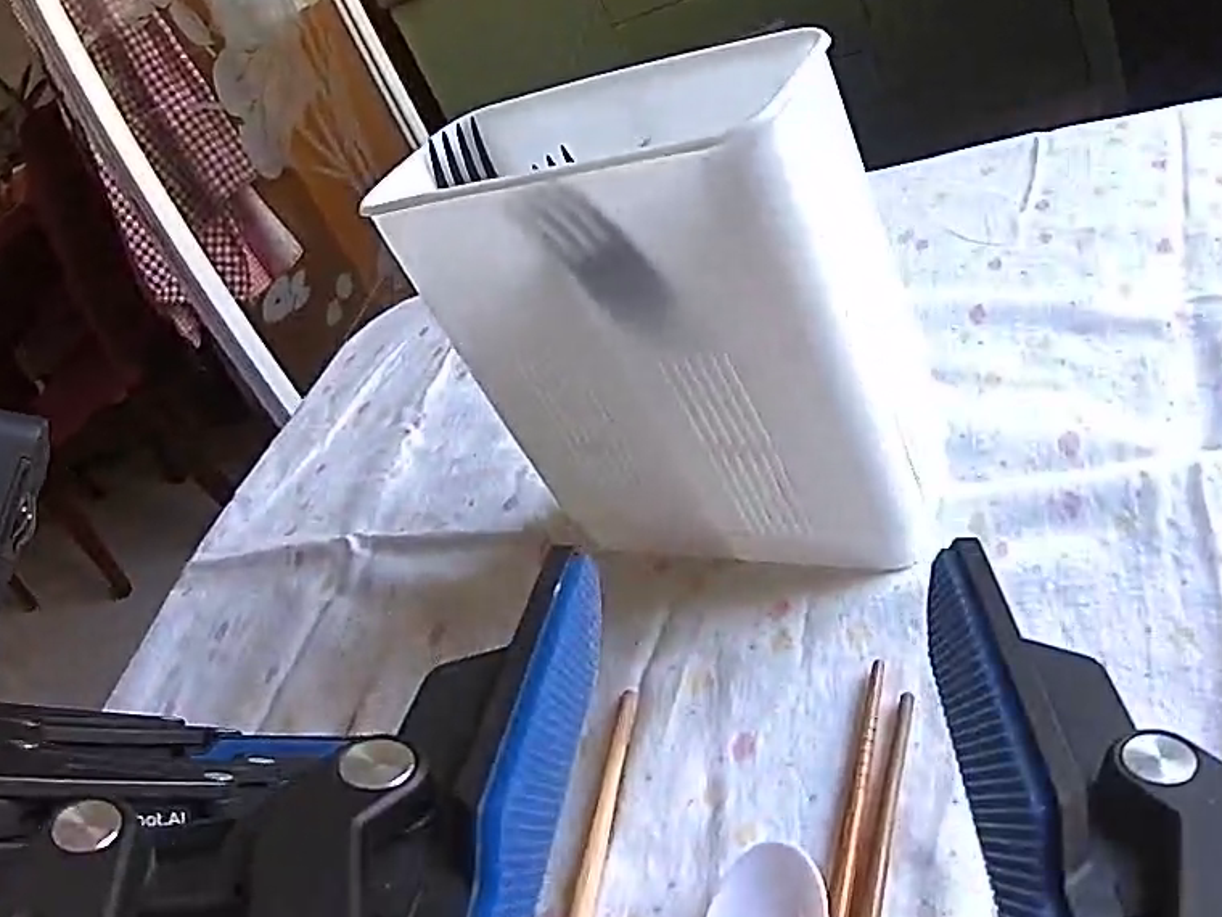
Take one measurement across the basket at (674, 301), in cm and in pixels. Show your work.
Real size ≈ 16.3 cm
Edges: (582, 81), (730, 557)
Size in pixels = √((730 - 582)² + (557 - 81)²) = 498 px
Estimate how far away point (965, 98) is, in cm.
196.6
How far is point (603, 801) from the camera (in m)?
0.27
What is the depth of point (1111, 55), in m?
1.67
